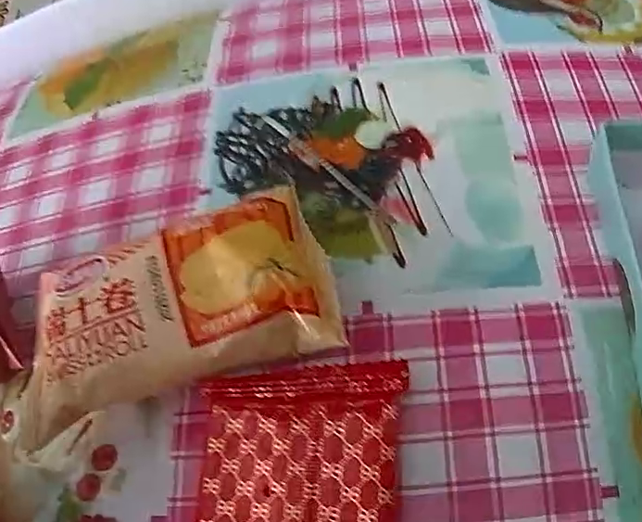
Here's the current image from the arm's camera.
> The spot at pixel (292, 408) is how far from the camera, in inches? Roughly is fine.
6 in
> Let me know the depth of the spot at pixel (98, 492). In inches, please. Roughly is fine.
6 in
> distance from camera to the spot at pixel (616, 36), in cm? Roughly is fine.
23 cm
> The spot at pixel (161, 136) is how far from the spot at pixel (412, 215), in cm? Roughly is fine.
12 cm
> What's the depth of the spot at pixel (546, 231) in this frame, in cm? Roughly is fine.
18 cm
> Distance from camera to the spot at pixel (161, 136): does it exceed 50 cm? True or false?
False
